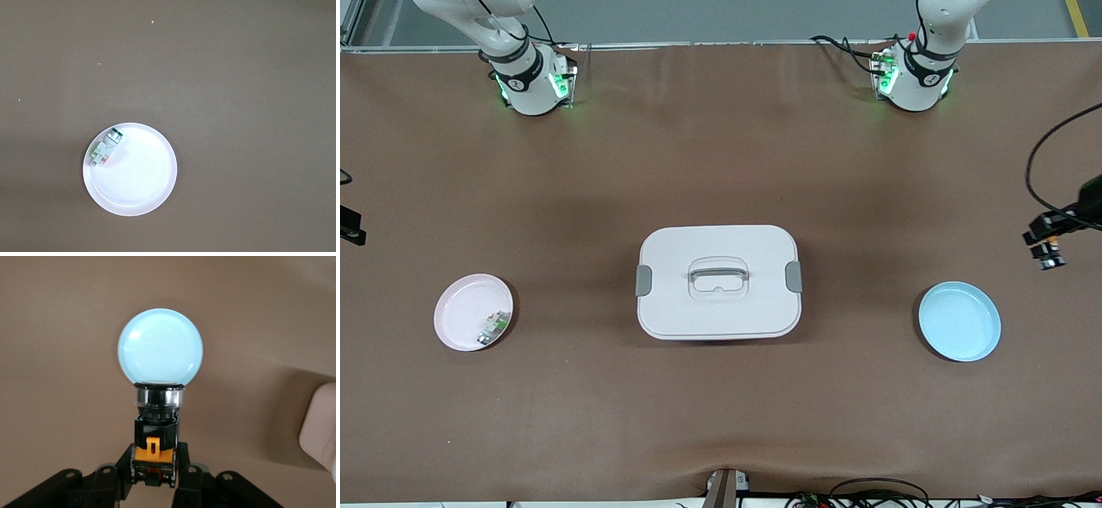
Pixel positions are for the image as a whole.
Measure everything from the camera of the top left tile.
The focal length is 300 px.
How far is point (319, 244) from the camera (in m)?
0.645
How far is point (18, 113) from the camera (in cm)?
57.7
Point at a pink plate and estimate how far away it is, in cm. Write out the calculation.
Position in the image: (138, 180)
Edge pixels: (83, 169), (177, 169)
Span in the image = 177 - 83 = 94 px
True span ~ 18.6 cm
Depth = focal length * true span / span in the image = 300 * 18.6 / 94 = 59.4 cm
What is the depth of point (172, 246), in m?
0.630
